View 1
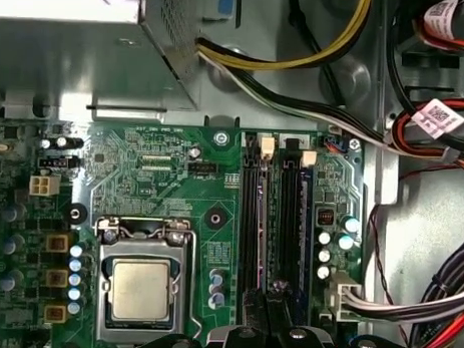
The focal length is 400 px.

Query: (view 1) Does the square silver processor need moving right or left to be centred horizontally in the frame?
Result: right
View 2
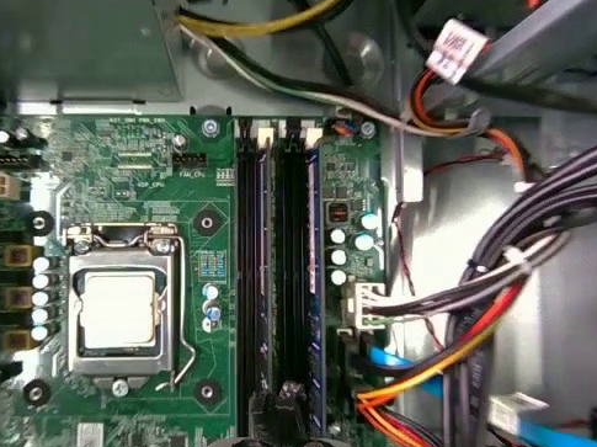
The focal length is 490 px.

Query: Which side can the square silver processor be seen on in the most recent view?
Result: left
